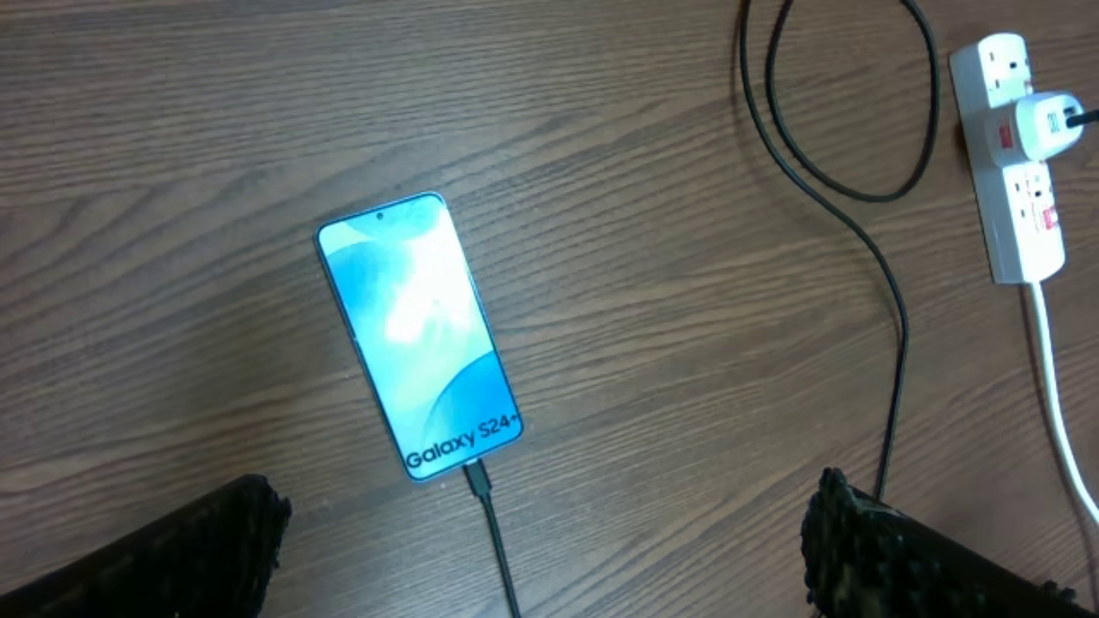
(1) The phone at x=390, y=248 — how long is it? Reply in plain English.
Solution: Best guess, 156 millimetres.
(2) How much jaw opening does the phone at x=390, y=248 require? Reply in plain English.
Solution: Around 74 millimetres across.
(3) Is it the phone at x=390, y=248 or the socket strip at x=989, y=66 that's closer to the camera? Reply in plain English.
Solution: It's the phone.
